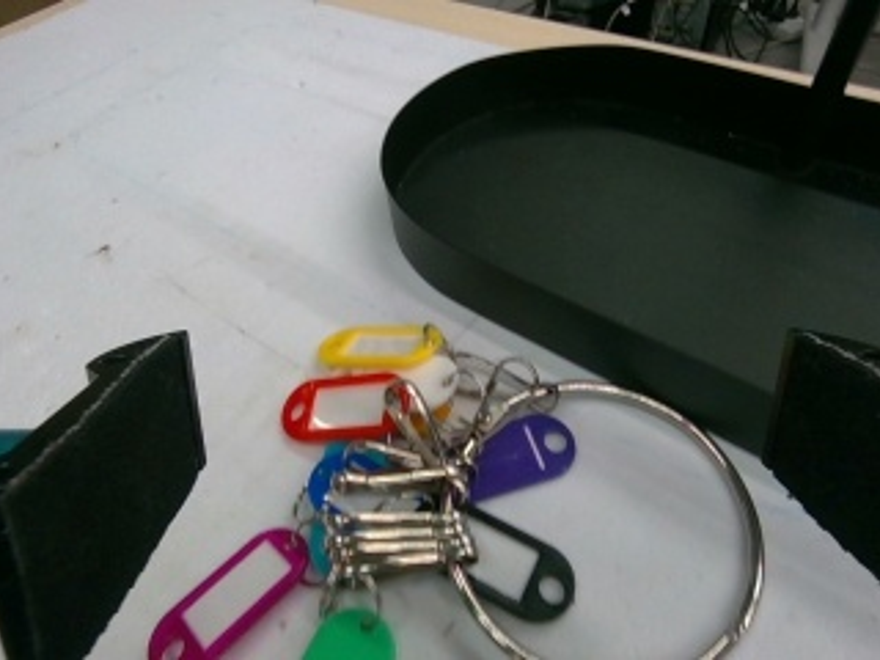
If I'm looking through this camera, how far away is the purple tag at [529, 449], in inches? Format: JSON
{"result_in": 7.2}
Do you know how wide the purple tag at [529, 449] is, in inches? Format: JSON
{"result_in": 0.8}
